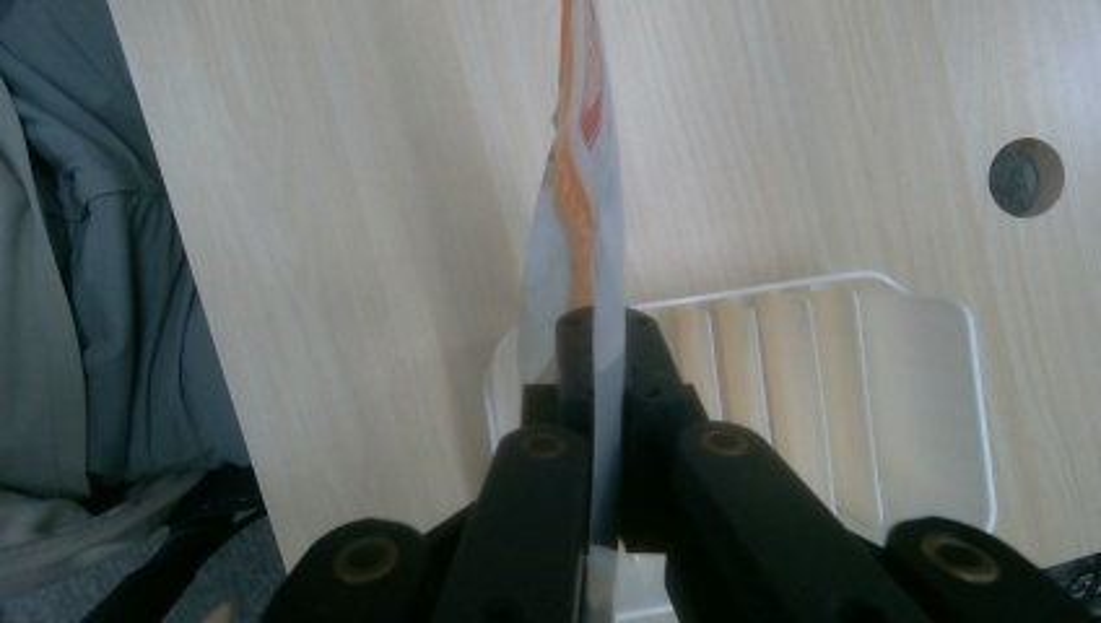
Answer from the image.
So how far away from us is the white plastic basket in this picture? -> 29.7 cm.
